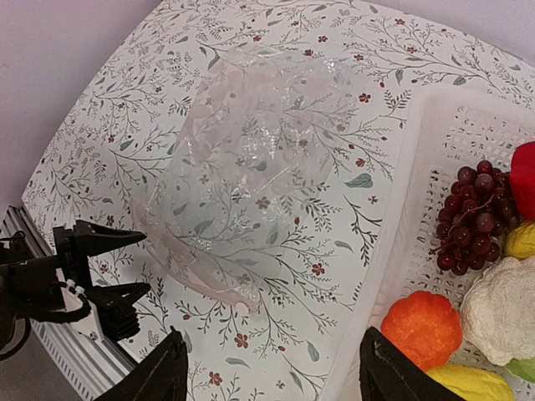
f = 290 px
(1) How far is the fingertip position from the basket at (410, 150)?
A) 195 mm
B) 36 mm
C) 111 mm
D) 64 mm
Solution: A) 195 mm
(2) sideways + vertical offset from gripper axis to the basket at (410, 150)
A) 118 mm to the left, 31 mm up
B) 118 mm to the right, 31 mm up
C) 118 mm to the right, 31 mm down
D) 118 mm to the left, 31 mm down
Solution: B) 118 mm to the right, 31 mm up
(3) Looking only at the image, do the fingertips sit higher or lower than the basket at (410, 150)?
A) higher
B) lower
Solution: B) lower
